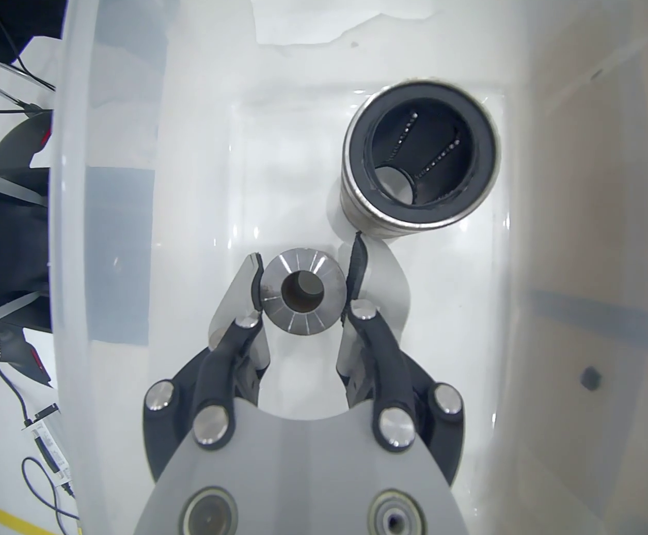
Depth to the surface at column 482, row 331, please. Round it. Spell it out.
Fifteen centimetres
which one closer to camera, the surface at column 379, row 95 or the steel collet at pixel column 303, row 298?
The surface at column 379, row 95
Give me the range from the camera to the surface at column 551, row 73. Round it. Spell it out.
Eleven centimetres
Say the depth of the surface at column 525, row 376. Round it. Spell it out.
Thirteen centimetres
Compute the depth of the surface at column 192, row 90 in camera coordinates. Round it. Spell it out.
Fourteen centimetres
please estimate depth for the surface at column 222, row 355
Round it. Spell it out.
Eight centimetres
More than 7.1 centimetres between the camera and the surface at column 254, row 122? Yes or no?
Yes
